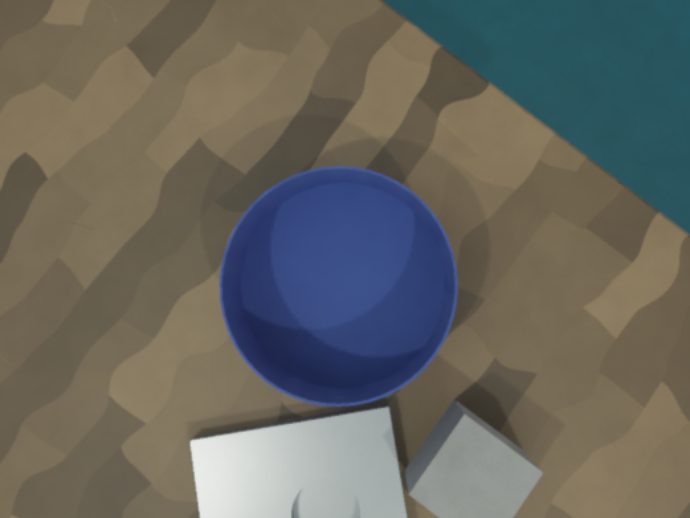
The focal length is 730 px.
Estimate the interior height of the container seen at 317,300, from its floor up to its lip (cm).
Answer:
5.2 cm
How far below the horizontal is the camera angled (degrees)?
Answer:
87°
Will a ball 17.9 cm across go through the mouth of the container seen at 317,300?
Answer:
no
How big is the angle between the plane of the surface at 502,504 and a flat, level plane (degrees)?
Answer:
0°
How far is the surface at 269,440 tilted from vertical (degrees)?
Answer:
90°
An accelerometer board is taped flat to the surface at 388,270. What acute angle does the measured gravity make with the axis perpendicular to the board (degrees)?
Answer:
0°
